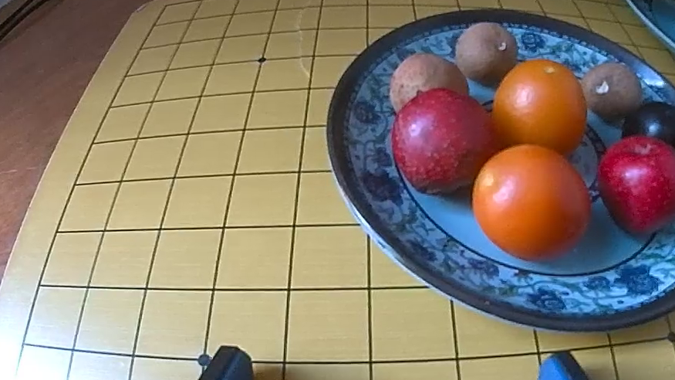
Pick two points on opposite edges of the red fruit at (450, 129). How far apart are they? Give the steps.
True span ≈ 3.0 cm
Endpoints: (405, 176), (478, 102)
Apparent span = √((478 − 405)² + (176 − 102)²) = 104 px
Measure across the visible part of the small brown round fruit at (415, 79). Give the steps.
True span ≈ 2.4 cm
Endpoints: (389, 86), (459, 69)
Apparent span = √((459 − 389)² + (86 − 69)²) = 72 px
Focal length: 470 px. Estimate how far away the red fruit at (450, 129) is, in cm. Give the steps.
Depth = focal length × true span ÷ apparent span = 470 × 3.0 ÷ 104 = 13.6 cm
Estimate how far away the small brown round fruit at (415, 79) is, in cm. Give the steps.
Depth = focal length × true span ÷ apparent span = 470 × 2.4 ÷ 72 = 15.7 cm
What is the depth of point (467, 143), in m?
0.127
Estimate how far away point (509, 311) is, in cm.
11.6
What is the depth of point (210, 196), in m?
0.154
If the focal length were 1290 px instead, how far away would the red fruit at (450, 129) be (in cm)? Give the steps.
Depth = focal length × true span ÷ apparent span = 1290 × 3.0 ÷ 104 = 37.2 cm
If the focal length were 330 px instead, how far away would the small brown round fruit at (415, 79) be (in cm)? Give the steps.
Depth = focal length × true span ÷ apparent span = 330 × 2.4 ÷ 72 = 11.0 cm
